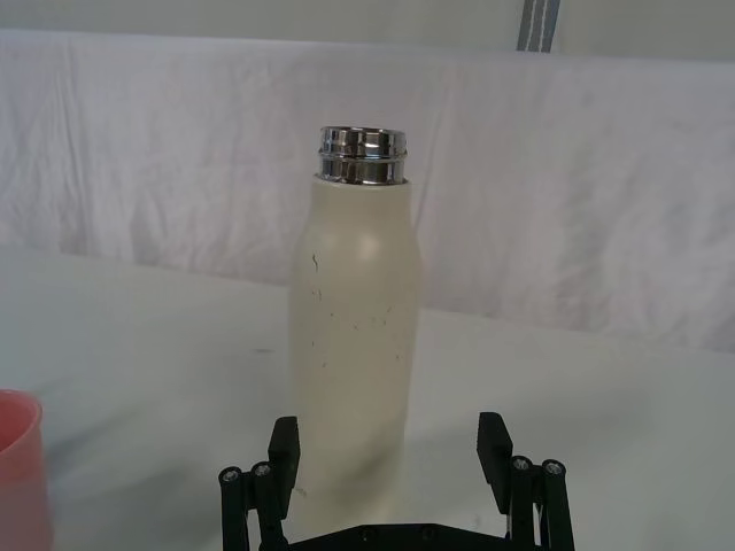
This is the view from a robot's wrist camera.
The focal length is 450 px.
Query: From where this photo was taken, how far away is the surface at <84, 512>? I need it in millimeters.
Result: The range from the camera to the surface at <84, 512> is 264 mm.
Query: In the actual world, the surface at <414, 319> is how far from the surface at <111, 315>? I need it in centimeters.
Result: Measured point to point, the surface at <414, 319> and the surface at <111, 315> are 41.3 cm apart.
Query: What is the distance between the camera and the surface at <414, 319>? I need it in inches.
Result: The surface at <414, 319> has a depth from the camera of 9.0 in.
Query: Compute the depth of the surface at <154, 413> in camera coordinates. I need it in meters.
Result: Seen from the camera, the surface at <154, 413> lies at a depth of 0.351 m.
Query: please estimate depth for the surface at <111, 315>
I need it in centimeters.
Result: Relative to the camera, the surface at <111, 315> sits at a depth of 50.1 cm.
